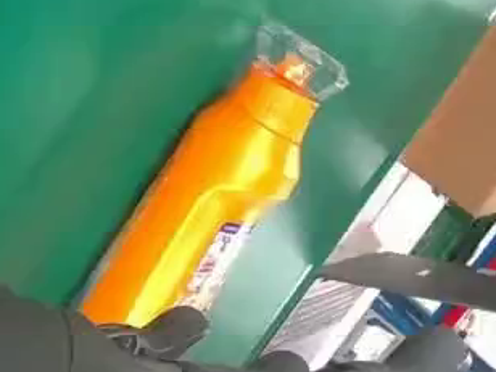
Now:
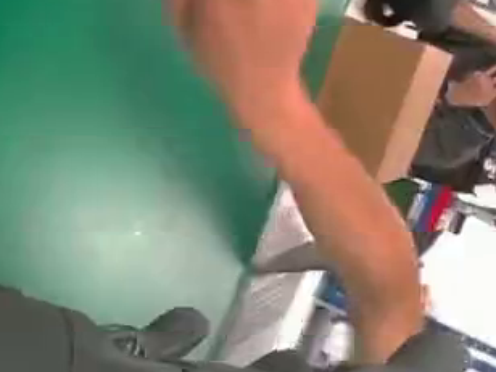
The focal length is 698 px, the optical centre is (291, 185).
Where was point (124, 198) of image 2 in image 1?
hidden
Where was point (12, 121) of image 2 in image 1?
[104, 51]
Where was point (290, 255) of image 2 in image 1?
[359, 261]
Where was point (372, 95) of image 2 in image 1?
out of view
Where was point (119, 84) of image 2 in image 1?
[241, 37]
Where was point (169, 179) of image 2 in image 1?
hidden
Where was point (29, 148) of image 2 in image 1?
[117, 90]
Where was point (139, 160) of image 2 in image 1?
hidden
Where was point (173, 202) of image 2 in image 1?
hidden
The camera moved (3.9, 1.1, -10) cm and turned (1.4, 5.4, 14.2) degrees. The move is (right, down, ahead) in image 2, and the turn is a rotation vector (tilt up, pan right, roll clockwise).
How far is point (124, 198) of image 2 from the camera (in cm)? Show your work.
In image 1: hidden, so can't triangulate
Estimated depth ≈ 58.9 cm
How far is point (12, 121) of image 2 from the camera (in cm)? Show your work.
In image 1: (104, 51)
Lens distortion: small
Without the rotation = (104, 51) rotated by (-1.4, -5.4, -14.2) degrees = (7, 124)
Disparity in x = 7 - 12 = -5 px, too small to triangulate
Estimated depth ≈ 41.7 cm
